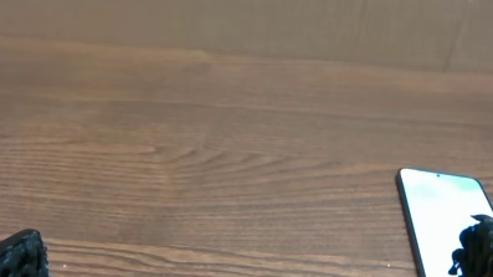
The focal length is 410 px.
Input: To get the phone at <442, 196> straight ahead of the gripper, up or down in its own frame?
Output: down
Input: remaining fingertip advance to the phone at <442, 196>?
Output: 21.6 centimeters
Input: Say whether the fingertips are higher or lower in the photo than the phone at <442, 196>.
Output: lower
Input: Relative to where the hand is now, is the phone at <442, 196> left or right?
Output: right
